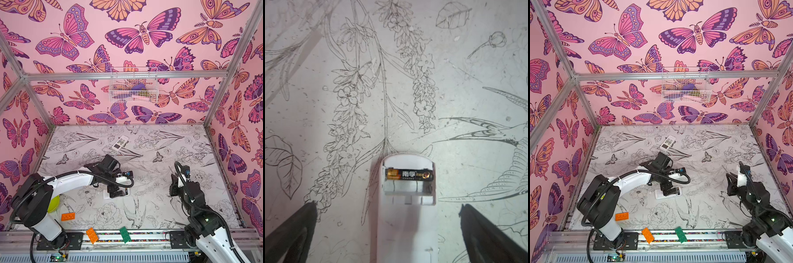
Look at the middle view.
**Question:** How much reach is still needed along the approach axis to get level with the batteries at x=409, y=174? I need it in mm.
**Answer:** 47 millimetres

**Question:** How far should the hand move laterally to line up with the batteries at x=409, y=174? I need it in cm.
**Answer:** Right 2.2 centimetres

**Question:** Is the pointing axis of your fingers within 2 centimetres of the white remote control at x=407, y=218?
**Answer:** No

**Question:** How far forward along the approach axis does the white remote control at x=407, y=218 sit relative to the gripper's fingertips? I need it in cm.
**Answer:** 2.4 centimetres

